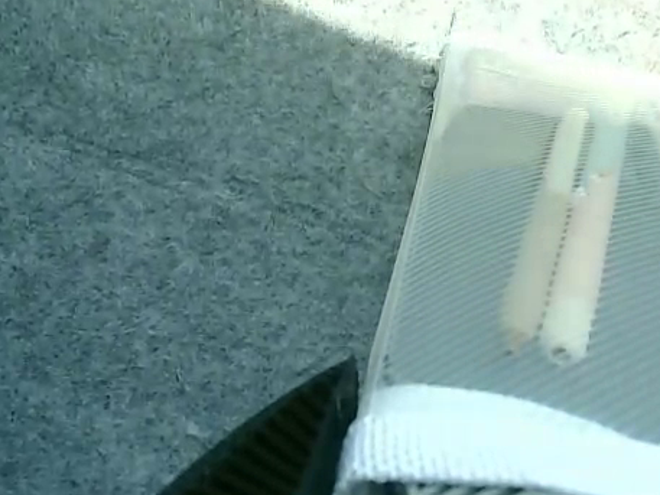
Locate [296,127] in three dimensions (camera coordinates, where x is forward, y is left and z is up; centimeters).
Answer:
(27.3, 1.3, 4.9)

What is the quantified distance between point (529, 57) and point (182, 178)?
150 mm

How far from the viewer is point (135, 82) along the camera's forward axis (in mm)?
277

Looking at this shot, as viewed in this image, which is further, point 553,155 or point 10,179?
point 10,179

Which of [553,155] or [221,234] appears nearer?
[553,155]

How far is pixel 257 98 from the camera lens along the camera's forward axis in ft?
0.899

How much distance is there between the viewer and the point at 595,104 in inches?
10.04

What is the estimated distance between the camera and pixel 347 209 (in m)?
0.271

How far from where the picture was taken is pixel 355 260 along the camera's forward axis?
0.270 meters

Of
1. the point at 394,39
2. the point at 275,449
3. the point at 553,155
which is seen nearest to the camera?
the point at 275,449

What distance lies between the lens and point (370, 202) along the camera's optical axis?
27.1 centimetres

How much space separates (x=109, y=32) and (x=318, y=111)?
0.295 feet

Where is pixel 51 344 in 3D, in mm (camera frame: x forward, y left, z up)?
(277, 114, -40)

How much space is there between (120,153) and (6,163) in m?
0.046

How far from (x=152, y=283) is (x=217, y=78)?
8.8 cm

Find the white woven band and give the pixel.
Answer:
(568, 466)

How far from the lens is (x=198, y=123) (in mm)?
275

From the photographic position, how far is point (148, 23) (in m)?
0.277
